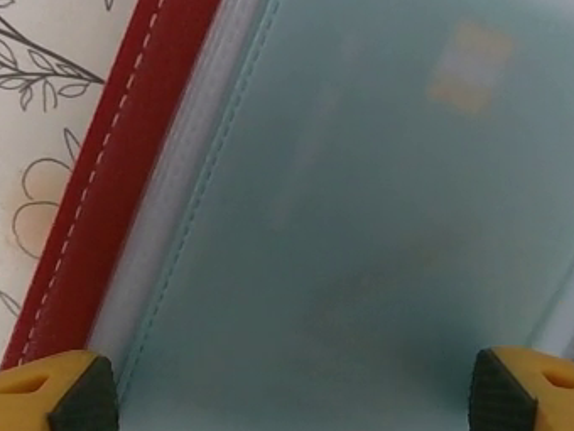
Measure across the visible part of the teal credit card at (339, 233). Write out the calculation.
True size ≈ 5.2 cm
Opposite edges: (198, 179), (546, 314)
Apparent size = √((546 - 198)² + (314 - 179)²) = 373 px
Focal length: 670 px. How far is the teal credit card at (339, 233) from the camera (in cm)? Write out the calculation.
Distance = focal length · true size / apparent size = 670 · 5.2 / 373 = 9.3 cm
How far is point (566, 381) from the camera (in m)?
0.08
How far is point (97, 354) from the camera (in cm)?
8.9
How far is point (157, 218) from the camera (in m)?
0.09
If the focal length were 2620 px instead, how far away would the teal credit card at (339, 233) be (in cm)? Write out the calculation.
Distance = focal length · true size / apparent size = 2620 · 5.2 / 373 = 36.5 cm
